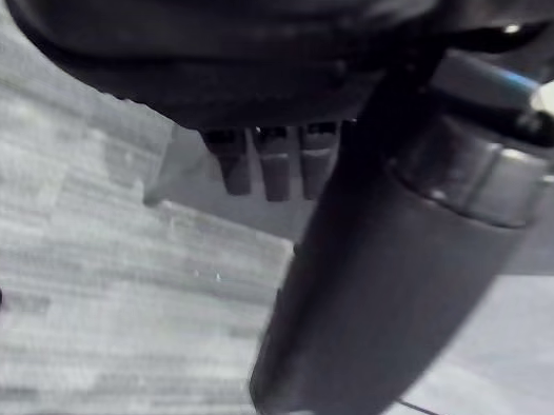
Q1. Out of pixel <147, 253> and pixel <413, 376>, which is closer in? Reply in plain English.
A1. Looks like pixel <413, 376>.

Q2. Tell me how far into the scene pixel <3, 277> sits, measured from the camera. In m, please. Reply in plain English.
A2. Its depth is about 0.549 m.

Q3. Checking: how far is pixel <157, 273> from my camera right now (m)? Reply in plain English.
A3. The camera is 0.666 m from pixel <157, 273>.

